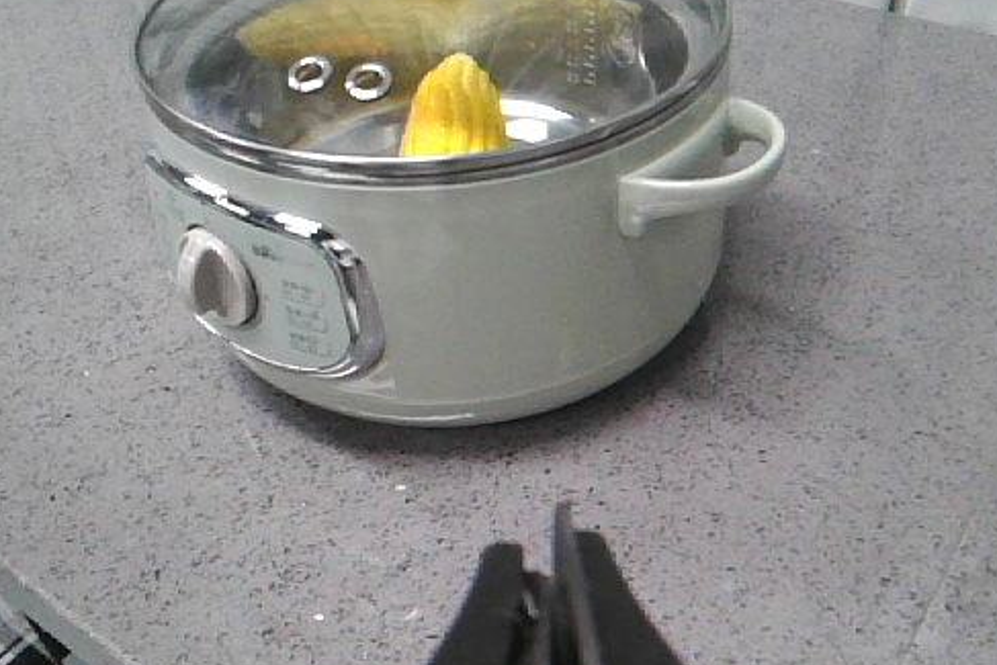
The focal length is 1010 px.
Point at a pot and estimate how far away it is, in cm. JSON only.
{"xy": [496, 303], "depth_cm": 35.9}
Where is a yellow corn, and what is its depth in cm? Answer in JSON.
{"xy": [455, 107], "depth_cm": 43.4}
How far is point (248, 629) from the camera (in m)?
0.36
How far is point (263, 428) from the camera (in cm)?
43.2
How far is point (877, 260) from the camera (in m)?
0.50
